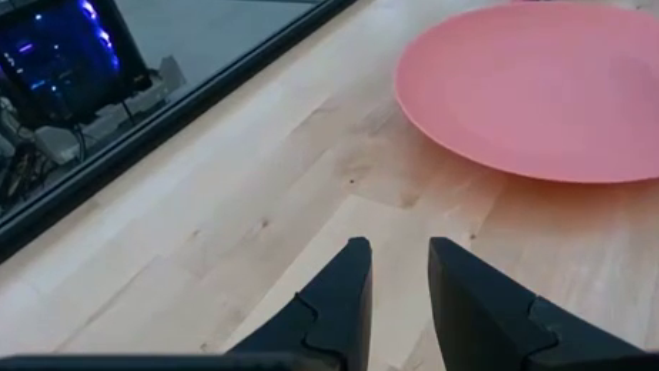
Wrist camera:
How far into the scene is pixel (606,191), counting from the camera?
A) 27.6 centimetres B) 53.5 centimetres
A
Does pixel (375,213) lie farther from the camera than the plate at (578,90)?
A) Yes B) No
B
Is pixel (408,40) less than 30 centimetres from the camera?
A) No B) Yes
A
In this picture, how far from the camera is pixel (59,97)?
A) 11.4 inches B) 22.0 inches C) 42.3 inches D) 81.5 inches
D
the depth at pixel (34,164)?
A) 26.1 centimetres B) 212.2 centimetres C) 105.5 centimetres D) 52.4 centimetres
B
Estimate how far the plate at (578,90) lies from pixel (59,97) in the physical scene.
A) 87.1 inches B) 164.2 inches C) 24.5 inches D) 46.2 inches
A
